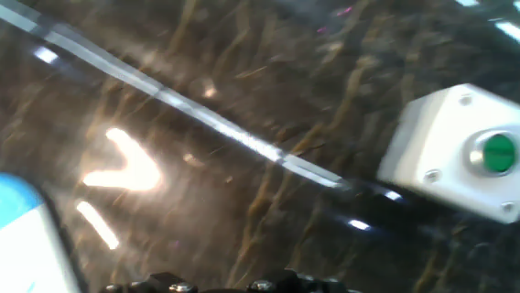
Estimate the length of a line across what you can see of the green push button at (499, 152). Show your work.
True span ≈ 2.2 cm
Endpoints: (499, 135), (499, 172)
Span in the image = 172 - 135 = 37 px
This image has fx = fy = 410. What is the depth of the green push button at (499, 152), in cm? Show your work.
Distance = focal length * true span / span in the image = 410 * 2.2 / 37 = 24.4 cm
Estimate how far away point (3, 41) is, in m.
0.339
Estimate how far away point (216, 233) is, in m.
0.336
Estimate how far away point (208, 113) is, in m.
0.335
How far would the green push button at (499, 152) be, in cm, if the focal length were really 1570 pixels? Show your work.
Distance = focal length * true span / span in the image = 1570 * 2.2 / 37 = 93.4 cm
